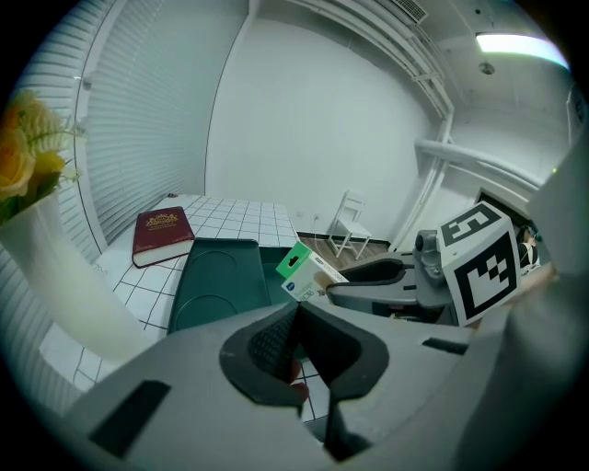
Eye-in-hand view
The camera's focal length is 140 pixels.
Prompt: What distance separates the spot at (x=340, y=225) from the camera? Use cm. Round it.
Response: 210 cm

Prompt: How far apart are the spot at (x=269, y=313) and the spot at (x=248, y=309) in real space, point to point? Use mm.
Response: 120 mm

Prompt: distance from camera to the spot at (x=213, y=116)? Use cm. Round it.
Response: 94 cm

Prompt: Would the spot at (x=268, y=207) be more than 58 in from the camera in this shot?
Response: no

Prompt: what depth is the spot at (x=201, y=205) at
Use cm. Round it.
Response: 55 cm

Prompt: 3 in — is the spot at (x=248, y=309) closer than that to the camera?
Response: no

